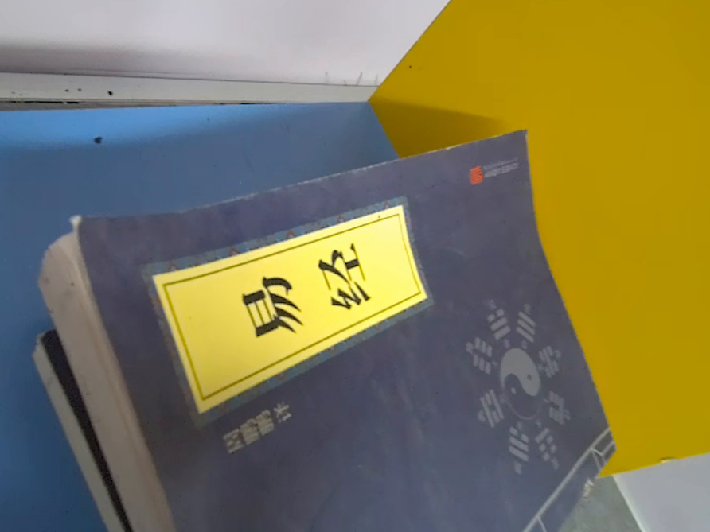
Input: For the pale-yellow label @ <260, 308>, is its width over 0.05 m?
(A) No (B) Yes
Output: (A) No
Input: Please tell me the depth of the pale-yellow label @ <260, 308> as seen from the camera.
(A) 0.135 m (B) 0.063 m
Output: (A) 0.135 m
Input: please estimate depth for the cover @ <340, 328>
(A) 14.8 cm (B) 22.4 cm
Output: (A) 14.8 cm
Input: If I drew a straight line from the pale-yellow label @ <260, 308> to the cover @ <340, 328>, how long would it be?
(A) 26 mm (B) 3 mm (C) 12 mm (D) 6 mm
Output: (A) 26 mm
